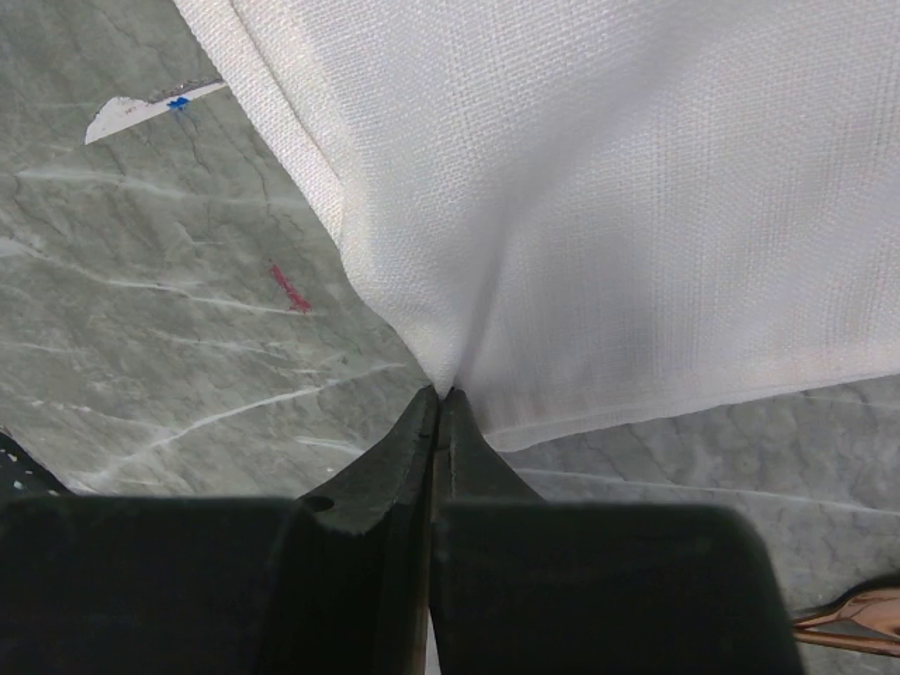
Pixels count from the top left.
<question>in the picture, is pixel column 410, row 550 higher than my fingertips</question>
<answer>No.</answer>
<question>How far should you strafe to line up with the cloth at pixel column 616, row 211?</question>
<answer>3.9 centimeters right.</answer>
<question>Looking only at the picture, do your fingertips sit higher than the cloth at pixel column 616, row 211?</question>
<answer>No.</answer>
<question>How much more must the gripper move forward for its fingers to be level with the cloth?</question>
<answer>1.5 centimeters.</answer>
